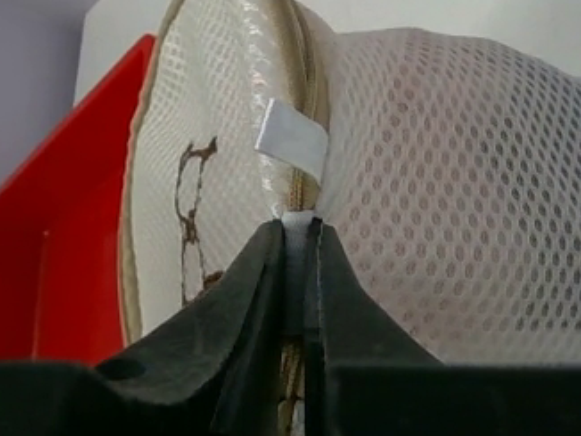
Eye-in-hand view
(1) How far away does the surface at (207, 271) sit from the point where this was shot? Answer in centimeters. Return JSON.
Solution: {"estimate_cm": 18.1}
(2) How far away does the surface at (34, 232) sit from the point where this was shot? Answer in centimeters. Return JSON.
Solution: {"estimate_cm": 83.8}
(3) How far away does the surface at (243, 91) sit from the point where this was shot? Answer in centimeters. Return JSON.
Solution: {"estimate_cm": 16.5}
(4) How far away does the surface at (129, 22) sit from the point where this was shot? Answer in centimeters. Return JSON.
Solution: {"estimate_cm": 75.7}
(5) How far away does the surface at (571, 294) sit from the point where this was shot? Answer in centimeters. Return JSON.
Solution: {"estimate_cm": 16.4}
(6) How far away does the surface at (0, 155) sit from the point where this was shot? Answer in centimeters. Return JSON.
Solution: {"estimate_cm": 85.6}
